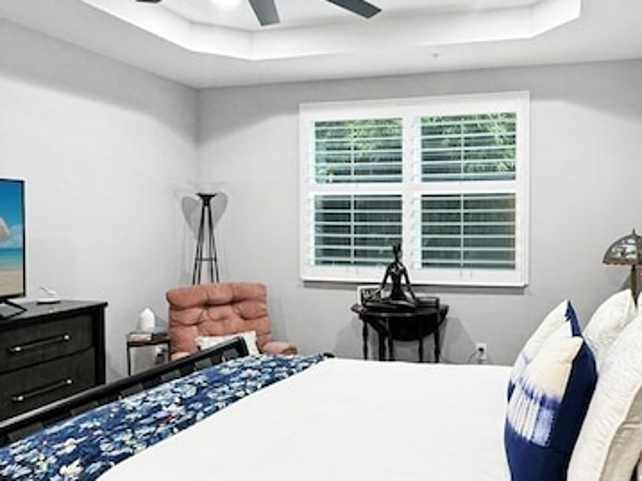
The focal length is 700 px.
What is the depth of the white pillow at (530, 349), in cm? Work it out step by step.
Endpoints: (507, 386), (577, 321)
Actual size: about 30.0 cm
Apparent size = sqrt((577 - 507)^2 + (386 - 321)^2) = 96 px
Depth = focal length * actual size / apparent size = 700 * 30.0 / 96 = 218.8 cm
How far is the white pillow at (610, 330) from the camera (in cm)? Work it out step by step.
Endpoints: (629, 290), (591, 349)
Actual size: about 23.4 cm
Apparent size = sqrt((629 - 591)^2 + (349 - 290)^2) = 70 px
Depth = focal length * actual size / apparent size = 700 * 23.4 / 70 = 234.0 cm
